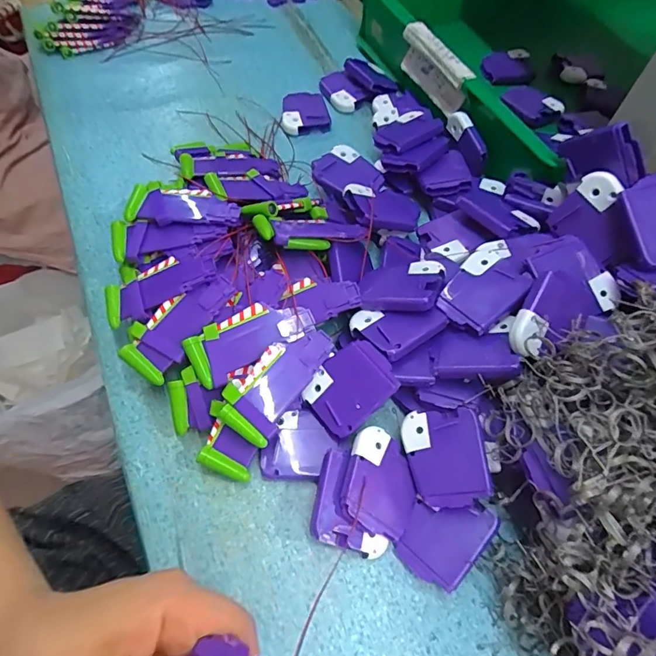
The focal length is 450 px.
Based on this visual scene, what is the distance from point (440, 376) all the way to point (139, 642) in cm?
22.2

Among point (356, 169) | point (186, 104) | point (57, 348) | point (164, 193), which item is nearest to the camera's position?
point (164, 193)

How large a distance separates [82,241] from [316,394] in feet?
0.864

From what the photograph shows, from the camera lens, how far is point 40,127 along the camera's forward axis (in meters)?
0.703

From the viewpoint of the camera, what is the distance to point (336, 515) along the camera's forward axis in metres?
0.281

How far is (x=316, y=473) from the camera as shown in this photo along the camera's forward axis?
1.010ft

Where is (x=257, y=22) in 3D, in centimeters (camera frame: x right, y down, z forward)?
(-9.1, -39.4, 58.0)

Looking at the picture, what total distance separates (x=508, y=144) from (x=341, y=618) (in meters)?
0.431

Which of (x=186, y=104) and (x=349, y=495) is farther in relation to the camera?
(x=186, y=104)

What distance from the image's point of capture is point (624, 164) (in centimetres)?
31.0

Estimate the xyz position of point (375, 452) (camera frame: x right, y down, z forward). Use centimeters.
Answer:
(3.2, 8.3, 30.2)

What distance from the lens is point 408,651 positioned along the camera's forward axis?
271 millimetres

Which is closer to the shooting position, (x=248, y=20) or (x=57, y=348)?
(x=248, y=20)

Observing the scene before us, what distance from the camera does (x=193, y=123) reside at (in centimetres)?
48.4

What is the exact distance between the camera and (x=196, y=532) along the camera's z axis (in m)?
0.298

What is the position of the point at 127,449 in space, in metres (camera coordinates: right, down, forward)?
(-0.143, 0.087, 0.322)

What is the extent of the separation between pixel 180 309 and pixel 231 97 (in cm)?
30.6

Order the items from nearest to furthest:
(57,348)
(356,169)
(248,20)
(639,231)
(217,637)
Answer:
1. (217,637)
2. (639,231)
3. (356,169)
4. (248,20)
5. (57,348)

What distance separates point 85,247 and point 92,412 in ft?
1.246

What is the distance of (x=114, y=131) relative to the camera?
1.583ft

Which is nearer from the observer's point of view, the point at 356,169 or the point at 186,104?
the point at 356,169

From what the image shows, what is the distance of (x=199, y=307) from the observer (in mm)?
327

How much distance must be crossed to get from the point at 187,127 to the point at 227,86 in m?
0.081
